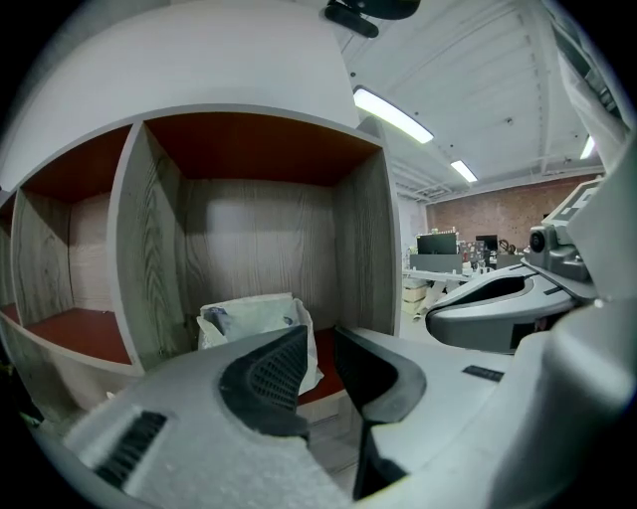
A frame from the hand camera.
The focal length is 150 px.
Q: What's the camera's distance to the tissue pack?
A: 0.166 meters
